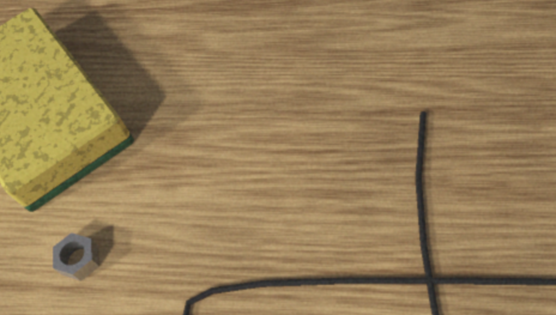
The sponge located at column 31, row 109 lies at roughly 341 mm from the camera.
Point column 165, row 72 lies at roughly 373 mm from the camera.
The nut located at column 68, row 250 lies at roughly 321 mm from the camera.
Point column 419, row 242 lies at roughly 301 mm from the camera.
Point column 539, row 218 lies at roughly 300 mm from the camera.
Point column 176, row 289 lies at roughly 308 mm from the camera.
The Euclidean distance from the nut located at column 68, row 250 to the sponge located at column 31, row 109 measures 77 mm.
